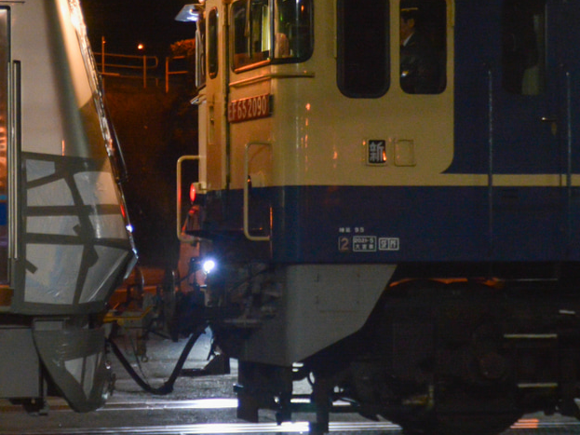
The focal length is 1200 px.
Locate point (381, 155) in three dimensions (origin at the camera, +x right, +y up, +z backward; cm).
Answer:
(68, 47, -917)

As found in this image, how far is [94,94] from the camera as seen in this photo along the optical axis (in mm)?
8787

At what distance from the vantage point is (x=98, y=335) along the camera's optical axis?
28.5 feet

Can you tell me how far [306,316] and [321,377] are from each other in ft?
2.03

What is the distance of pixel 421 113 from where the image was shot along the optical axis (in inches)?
364

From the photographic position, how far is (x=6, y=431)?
33.2 ft

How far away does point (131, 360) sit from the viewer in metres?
14.5

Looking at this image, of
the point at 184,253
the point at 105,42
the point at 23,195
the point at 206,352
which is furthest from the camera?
the point at 105,42

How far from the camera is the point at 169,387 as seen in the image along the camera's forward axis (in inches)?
375

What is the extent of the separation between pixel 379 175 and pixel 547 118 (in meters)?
1.41

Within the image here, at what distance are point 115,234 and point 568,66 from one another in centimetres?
373

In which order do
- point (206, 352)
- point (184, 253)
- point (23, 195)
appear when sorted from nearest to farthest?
1. point (23, 195)
2. point (184, 253)
3. point (206, 352)

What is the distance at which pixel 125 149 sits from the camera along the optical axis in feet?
109

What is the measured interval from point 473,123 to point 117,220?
9.26 feet

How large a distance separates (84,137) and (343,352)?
255 cm

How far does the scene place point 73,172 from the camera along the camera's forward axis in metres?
8.49

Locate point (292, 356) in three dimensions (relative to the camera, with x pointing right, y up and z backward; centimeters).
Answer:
(2, -101, -883)

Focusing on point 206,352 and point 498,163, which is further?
point 206,352

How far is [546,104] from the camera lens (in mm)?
9477

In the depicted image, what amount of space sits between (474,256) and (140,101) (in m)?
25.3

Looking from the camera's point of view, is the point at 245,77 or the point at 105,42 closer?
the point at 245,77

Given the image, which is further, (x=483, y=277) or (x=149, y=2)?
(x=149, y=2)

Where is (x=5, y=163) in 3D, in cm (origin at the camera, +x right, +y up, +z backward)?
(-200, 38, -831)
